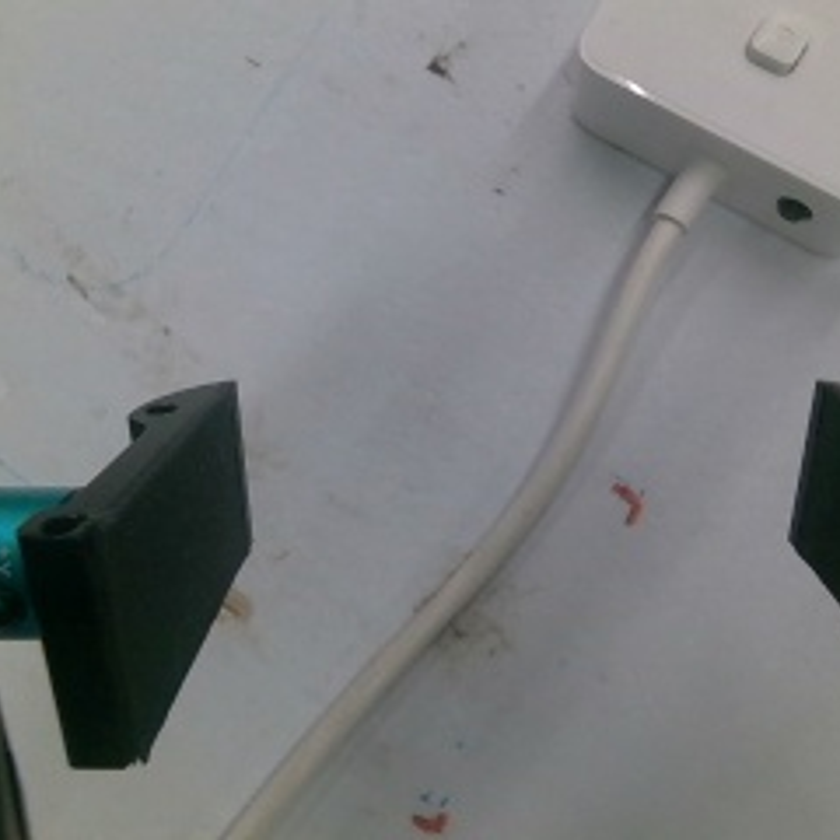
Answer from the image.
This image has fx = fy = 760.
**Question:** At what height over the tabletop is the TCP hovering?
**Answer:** 8.9 cm

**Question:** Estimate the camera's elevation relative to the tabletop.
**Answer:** 20.3 cm

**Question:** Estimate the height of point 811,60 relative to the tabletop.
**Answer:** 2.9 cm

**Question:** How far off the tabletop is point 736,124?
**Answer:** 2.9 cm

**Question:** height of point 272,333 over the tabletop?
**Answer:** 0.0 cm

